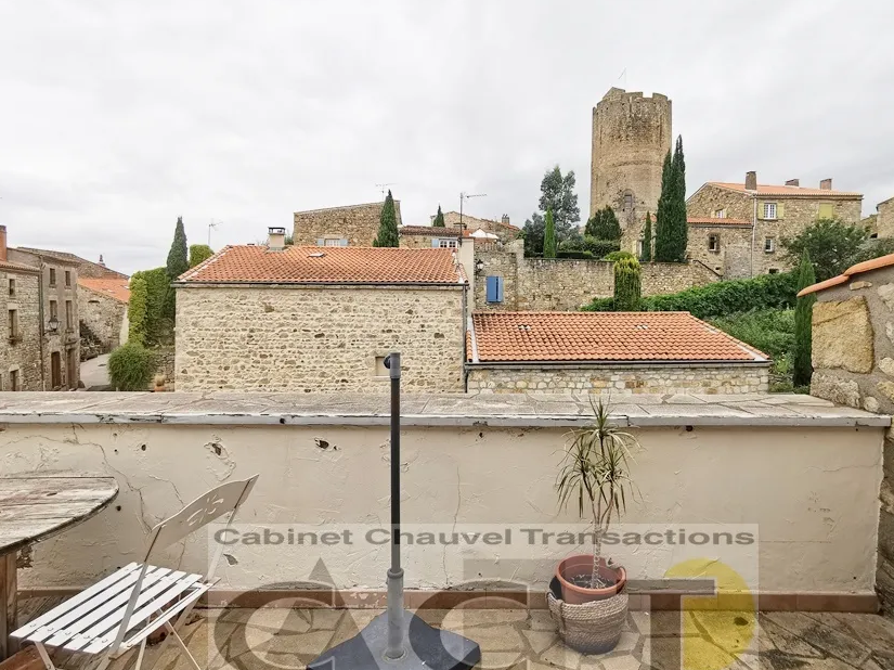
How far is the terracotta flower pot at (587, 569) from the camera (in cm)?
233.8
